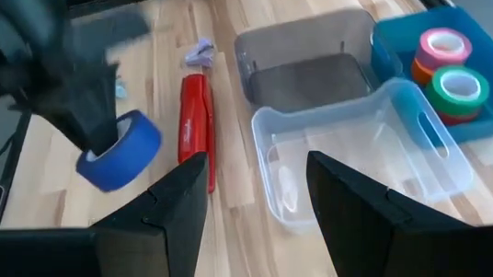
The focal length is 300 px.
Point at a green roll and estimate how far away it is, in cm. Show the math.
Pixel: (457, 88)
Edges: (446, 114), (469, 69)
Span in pixels = sqrt((469 - 446)^2 + (114 - 69)^2) = 51 px
Actual span ≈ 6.6 cm
Depth = focal length * actual span / span in pixels = 300 * 6.6 / 51 = 38.8 cm
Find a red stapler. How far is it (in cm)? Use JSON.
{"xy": [194, 130], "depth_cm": 38.4}
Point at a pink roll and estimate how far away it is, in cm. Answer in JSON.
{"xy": [442, 45], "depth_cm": 40.8}
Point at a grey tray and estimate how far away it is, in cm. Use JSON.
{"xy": [311, 70], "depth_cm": 48.2}
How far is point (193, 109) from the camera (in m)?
0.410
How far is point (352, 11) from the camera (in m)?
0.426
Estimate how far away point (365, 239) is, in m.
0.068
